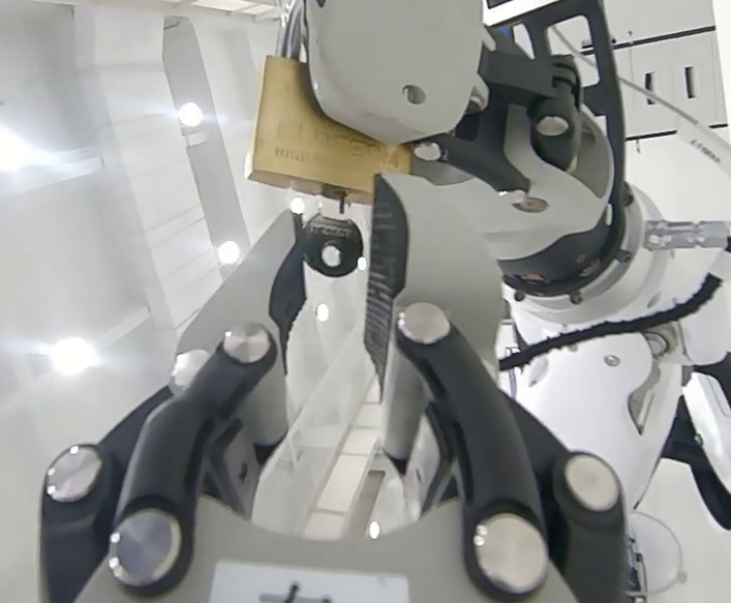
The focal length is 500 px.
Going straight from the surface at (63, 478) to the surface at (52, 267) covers 146 inches.
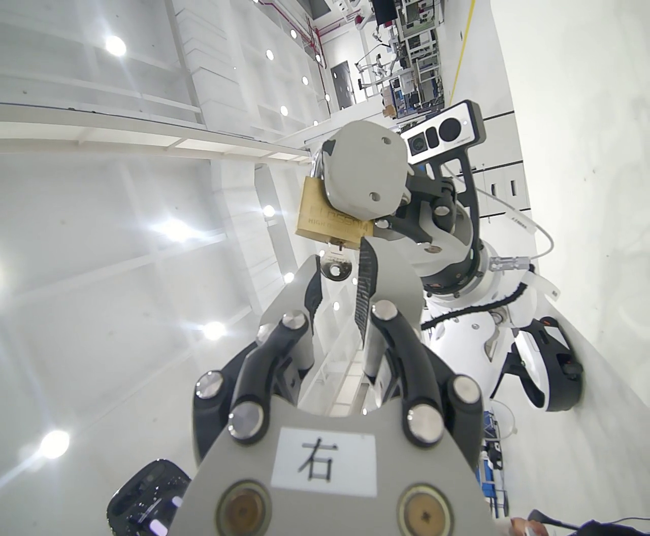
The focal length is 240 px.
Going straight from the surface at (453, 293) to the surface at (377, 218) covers 8 inches.
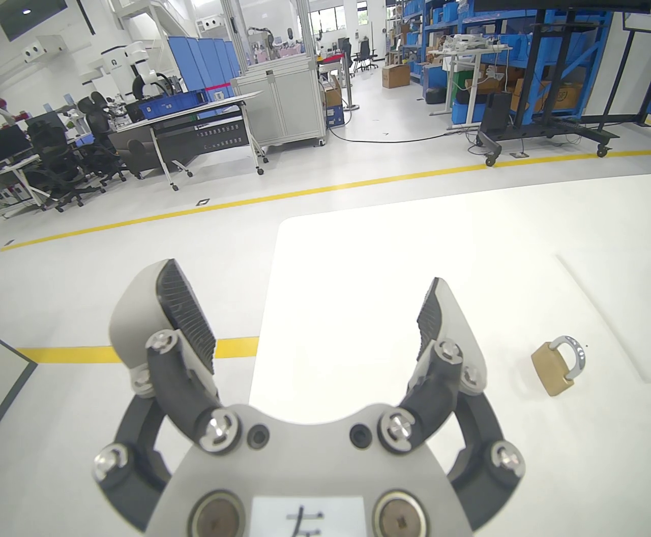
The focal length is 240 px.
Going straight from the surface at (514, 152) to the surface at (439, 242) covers 93 inches.
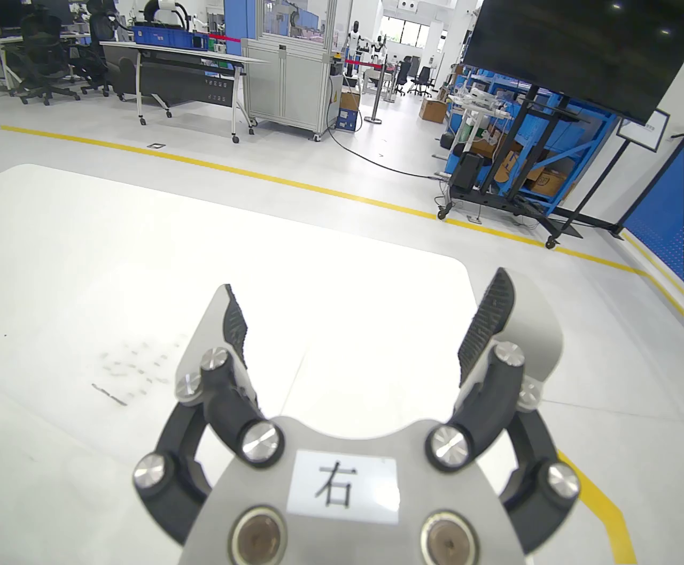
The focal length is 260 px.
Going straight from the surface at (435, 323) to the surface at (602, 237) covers 118 inches.
